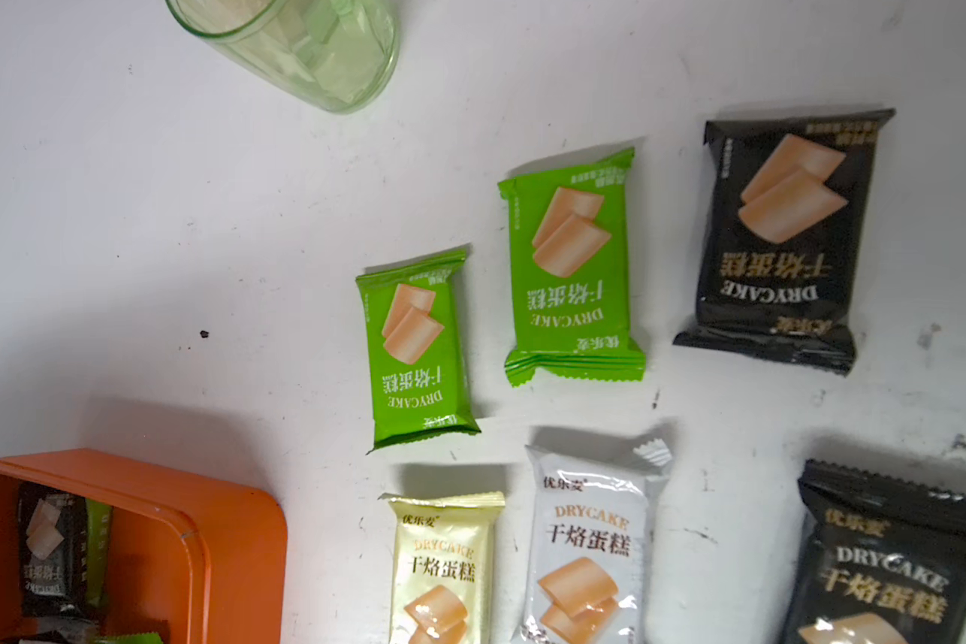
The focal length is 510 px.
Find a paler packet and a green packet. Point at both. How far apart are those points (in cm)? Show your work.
Paler packet: at (443, 529), depth ~ 21.6 cm
Green packet: at (568, 204), depth ~ 19.6 cm
Gap in the image plane ~ 13.1 cm
Depth gap = 21.6 - 19.6 = 2.0 cm
Total distance = sqrt(gap in the image plane**2 + depth gap**2) = sqrt(13.1**2 + 2.0**2) = 13.3 cm
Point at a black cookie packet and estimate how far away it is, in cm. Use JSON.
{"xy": [898, 542], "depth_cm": 15.6}
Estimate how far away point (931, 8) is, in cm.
16.4
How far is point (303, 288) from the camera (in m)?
0.26
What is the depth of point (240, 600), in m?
0.23
